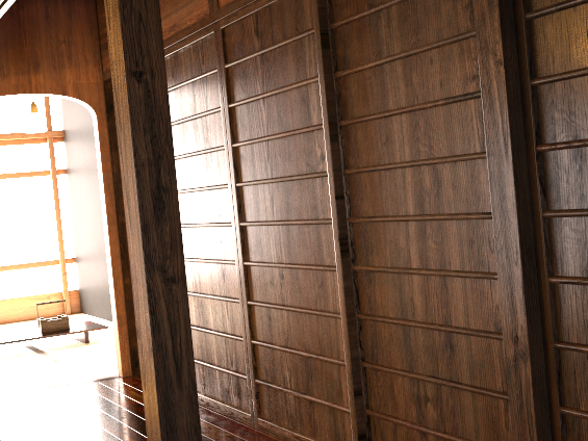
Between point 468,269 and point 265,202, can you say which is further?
point 265,202

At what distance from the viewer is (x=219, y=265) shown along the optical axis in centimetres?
478

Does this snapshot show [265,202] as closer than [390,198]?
No

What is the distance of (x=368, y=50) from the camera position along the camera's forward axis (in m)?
3.46

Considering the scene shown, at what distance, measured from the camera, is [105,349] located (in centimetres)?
745

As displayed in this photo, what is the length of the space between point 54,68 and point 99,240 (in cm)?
362

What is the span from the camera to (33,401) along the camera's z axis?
5625 mm

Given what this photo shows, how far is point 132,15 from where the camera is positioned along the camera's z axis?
2191 mm

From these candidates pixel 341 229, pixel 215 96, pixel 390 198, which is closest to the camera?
pixel 390 198

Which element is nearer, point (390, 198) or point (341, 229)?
point (390, 198)

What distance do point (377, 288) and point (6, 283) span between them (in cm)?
1146

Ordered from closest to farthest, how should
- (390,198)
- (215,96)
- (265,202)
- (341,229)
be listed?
(390,198) < (341,229) < (265,202) < (215,96)

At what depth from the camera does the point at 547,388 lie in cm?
278

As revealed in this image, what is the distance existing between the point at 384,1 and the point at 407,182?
66 cm

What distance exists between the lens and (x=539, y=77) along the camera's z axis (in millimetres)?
2693

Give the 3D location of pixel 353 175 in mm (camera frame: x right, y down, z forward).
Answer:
(231, -178, 3640)

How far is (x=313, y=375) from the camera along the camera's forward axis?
3.99 m

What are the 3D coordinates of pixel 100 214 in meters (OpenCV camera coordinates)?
(-1.96, -0.06, 9.26)

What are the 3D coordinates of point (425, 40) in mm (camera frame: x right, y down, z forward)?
(444, -613, 3159)

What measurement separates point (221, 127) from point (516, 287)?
7.18 ft

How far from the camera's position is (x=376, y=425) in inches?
145

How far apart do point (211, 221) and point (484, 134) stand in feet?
7.05

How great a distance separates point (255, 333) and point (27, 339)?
3828 mm
